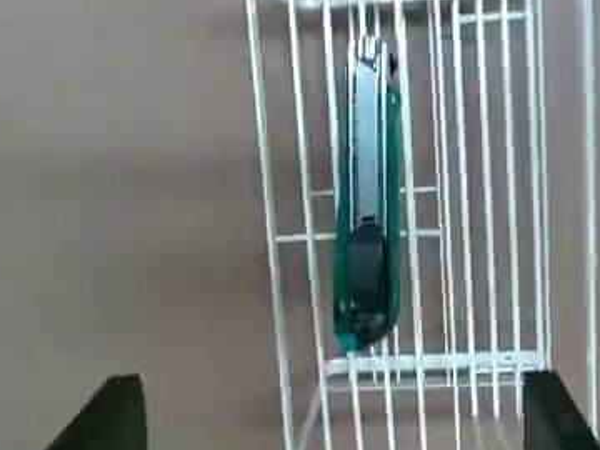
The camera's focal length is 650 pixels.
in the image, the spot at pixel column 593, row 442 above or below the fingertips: Below
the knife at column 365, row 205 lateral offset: Right 0.2 centimeters
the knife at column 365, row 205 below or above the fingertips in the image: Above
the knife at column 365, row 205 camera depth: 39.0 centimeters
